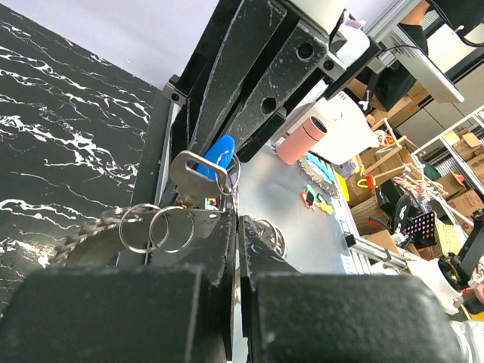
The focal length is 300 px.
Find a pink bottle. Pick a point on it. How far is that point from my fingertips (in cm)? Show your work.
Where the fingertips would meet: pixel (239, 222), depth ≈ 14.9 cm
Pink bottle: pixel (311, 131), depth ≈ 74.5 cm
Ahead = object depth − fingertip depth = 74.5 − 14.9 = 59.6 cm
Right of the fingertips ≈ 17.6 cm
Down from the fingertips ≈ -15.1 cm
Distance = √(ahead² + right² + down²) = √(59.6² + 17.6² + (-15.1)²) = 64.0 cm
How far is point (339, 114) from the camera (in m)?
0.916
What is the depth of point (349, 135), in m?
0.911
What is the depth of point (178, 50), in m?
0.645
